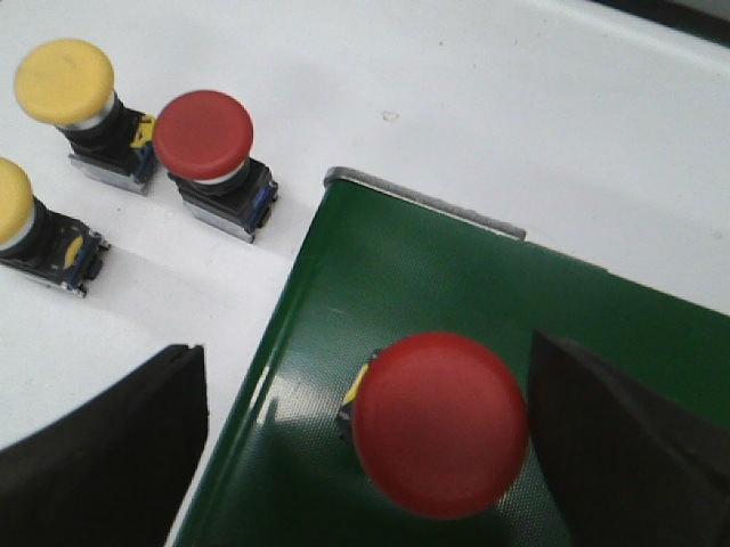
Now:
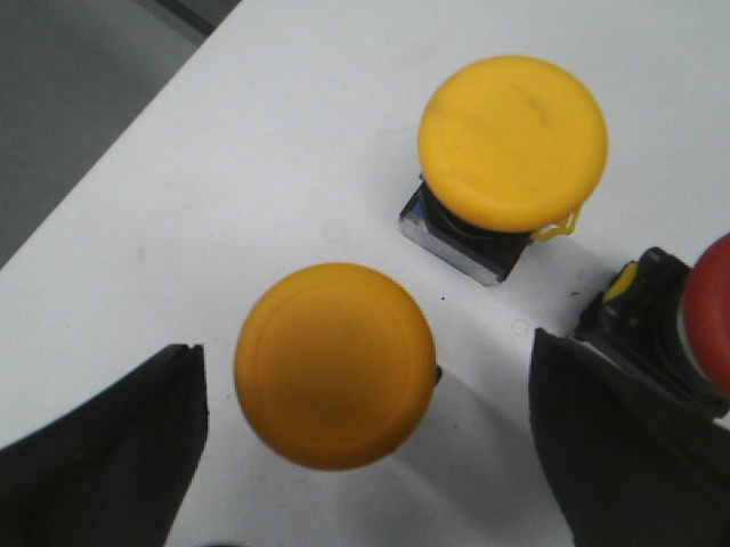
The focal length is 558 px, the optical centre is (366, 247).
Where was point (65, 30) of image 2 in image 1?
out of view
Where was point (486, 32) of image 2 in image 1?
[128, 46]
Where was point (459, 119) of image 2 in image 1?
[30, 73]
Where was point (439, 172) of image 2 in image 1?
[23, 101]
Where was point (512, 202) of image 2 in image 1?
[61, 107]
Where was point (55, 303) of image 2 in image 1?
out of view
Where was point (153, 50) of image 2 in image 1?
out of view
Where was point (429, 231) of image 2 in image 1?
[82, 159]
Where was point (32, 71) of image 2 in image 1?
out of view
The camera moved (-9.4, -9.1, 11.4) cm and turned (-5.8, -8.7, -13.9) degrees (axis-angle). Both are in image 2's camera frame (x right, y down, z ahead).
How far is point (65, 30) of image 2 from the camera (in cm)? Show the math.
In image 1: out of view, so can't triangulate
Estimated depth ≈ 109.8 cm
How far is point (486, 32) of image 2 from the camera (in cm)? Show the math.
In image 1: (128, 46)
Lens distortion: small
Corrected for the turn = (128, 46) rotated by (5.8, 8.7, 13.9) degrees = (274, -51)
Disparity in x = 274 − 486 = -212 px
Pixels from centre = 274 − 366 = -92 px
Depth = (focal length × move right − pixels from centre × move ahead) ÷ disparity = (558 × (-9.4) − (-92) × 11.4) ÷ (-212) = (-5245.2 − (-1048.8)) ÷ (-212) = -4196.4 ÷ (-212) = 19.8 cm
